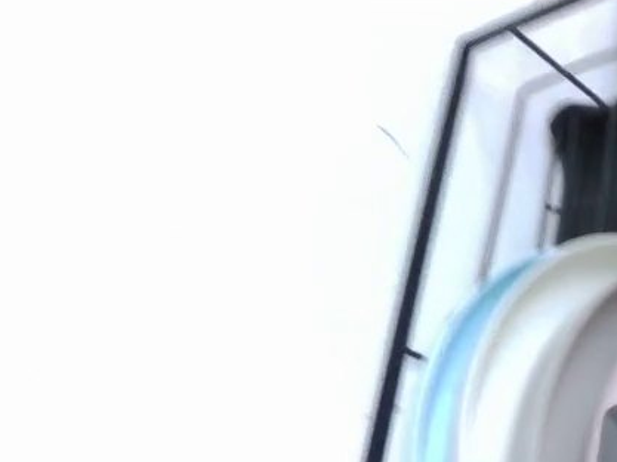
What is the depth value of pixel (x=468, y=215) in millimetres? 560 millimetres
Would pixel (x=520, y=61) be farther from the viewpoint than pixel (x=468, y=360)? yes
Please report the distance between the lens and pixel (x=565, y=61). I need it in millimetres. 649 millimetres
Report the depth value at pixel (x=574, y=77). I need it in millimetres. 627 millimetres
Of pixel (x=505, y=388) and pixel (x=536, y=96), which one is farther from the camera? pixel (x=536, y=96)
